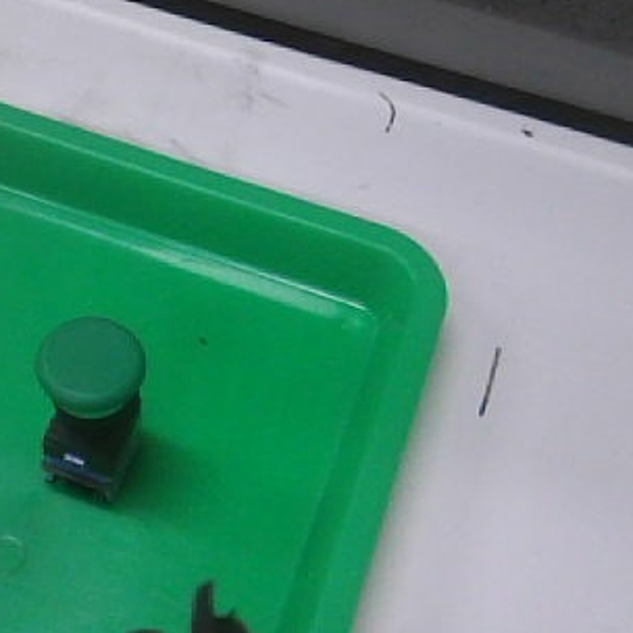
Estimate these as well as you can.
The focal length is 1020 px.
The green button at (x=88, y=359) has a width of 3.6 centimetres.
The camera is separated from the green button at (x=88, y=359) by 35.0 centimetres.
